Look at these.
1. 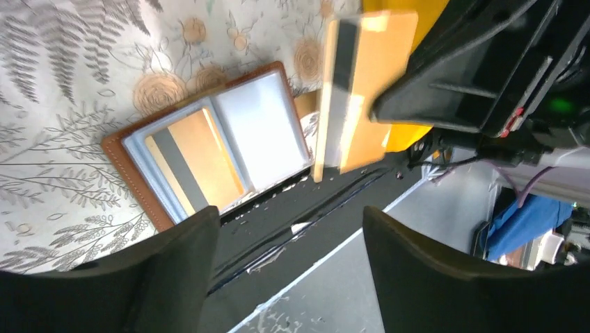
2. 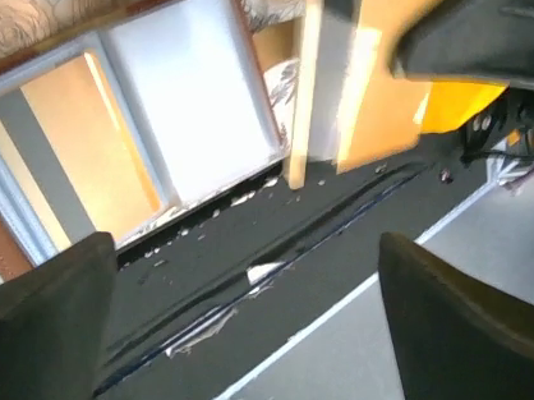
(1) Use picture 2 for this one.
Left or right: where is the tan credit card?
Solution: left
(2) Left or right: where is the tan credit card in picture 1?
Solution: left
